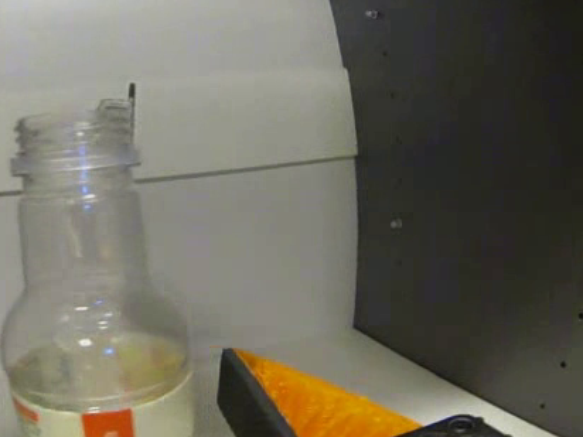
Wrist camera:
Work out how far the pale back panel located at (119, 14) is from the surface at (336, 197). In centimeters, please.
21.2 cm.
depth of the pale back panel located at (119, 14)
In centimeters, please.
25.9 cm.
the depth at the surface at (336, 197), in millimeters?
334 mm.
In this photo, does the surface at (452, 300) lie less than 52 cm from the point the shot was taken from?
Yes.
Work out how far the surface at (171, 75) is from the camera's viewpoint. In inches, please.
10.9 in.
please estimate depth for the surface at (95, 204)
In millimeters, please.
112 mm.
